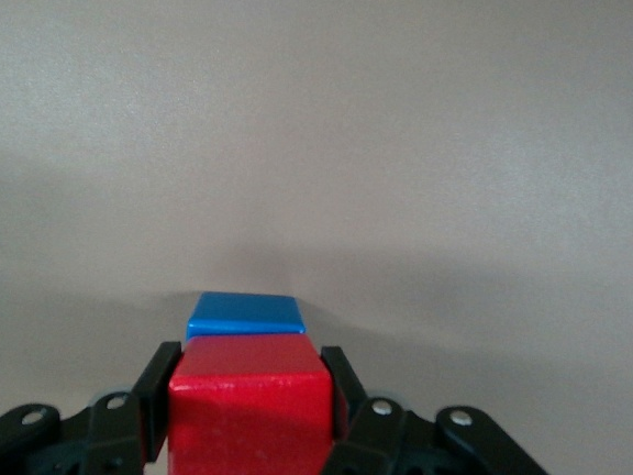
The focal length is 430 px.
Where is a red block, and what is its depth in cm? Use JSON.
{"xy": [247, 401], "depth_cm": 13.2}
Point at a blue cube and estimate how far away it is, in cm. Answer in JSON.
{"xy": [245, 315], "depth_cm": 18.8}
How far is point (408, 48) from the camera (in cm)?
22.2
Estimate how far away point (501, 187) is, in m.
0.229
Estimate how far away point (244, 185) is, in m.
0.222
